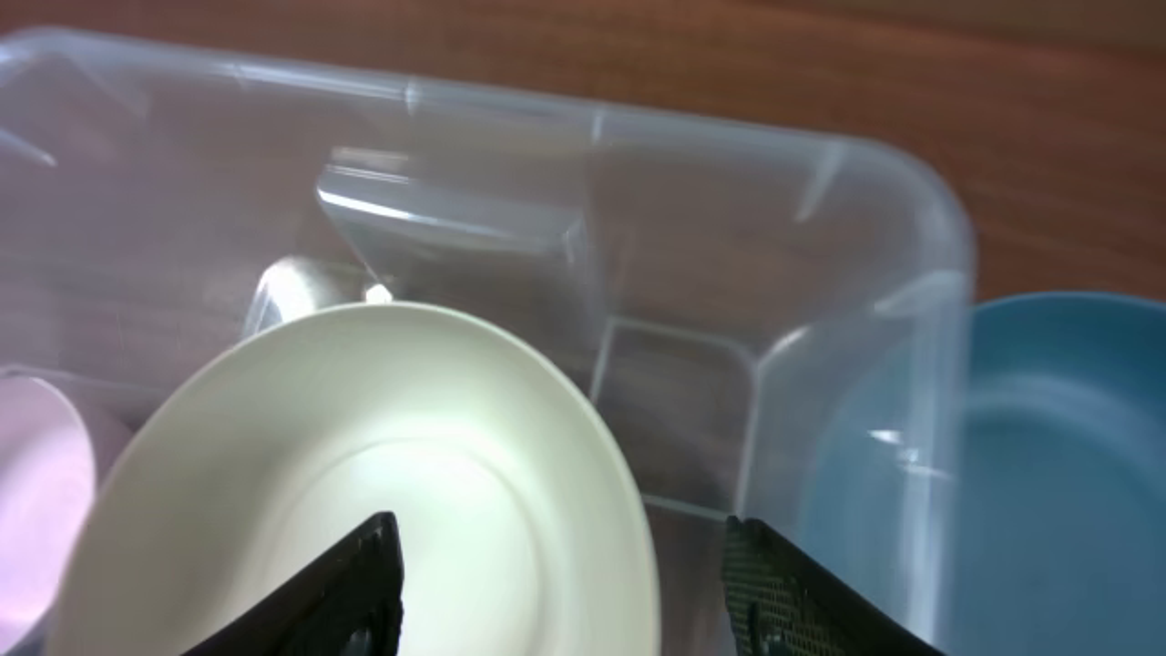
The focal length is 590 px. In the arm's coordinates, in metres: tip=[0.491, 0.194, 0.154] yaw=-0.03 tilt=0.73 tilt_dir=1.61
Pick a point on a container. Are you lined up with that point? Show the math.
Container: pixel (722, 261)
Spot straight below the gripper: (598, 524)
Gap right in the picture ≈ 0.043 m
Gap up in the picture ≈ 0.087 m
Picture right, in the arm's axes = (cos(yaw), sin(yaw)) = (cos(-0.03), sin(-0.03)) = (1.000, -0.030)
Picture up, in the arm's axes = (-sin(yaw), cos(yaw)) = (0.030, 1.000)
Move = gap right × picture right + gap up × picture up = 0.043 × (1.000, -0.030) + 0.087 × (0.030, 1.000) = (0.046, 0.086) m
Goal = tip + move = (0.491, 0.194) + (0.046, 0.086) = (0.537, 0.280) m
Length of the move = √(0.046² + 0.086²) = 0.098 m
Lined up (within 0.02 m)? 0.098 ≥ 0.02, so no
